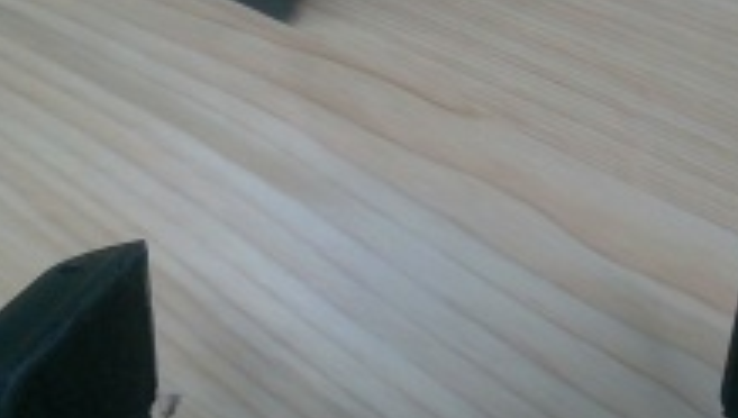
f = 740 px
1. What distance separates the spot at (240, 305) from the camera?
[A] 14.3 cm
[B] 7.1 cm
[A] 14.3 cm
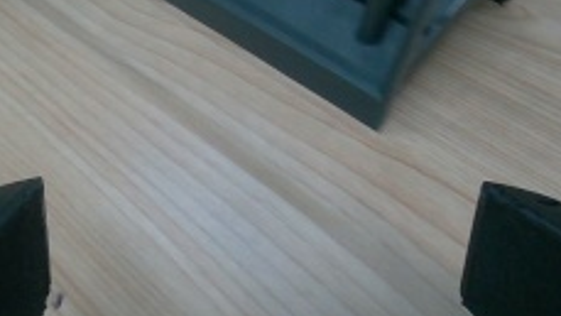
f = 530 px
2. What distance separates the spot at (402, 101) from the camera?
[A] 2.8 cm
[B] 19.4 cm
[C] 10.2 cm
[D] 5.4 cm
[B] 19.4 cm
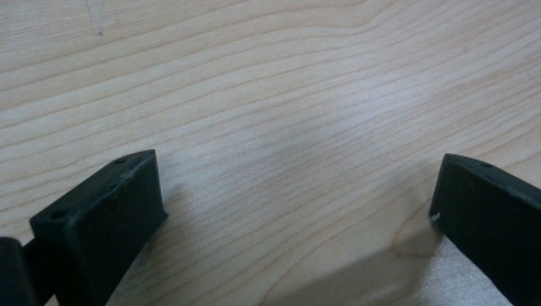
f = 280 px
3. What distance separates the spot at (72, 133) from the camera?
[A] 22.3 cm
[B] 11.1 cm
[B] 11.1 cm
